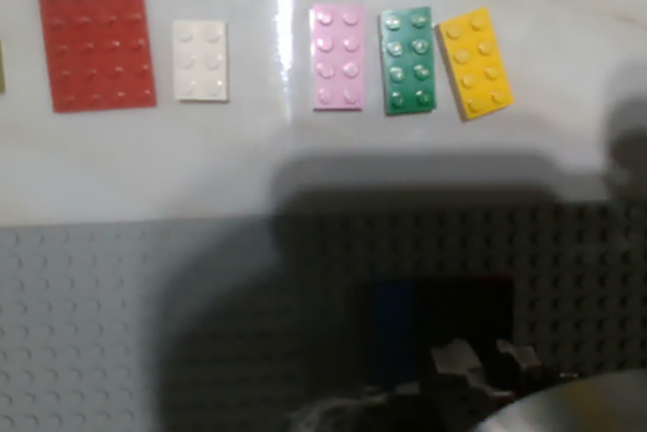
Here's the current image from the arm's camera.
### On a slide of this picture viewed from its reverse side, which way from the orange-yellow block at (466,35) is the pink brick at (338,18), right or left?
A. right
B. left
A

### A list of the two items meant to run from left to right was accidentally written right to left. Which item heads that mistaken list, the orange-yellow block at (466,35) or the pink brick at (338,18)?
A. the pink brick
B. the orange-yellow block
B

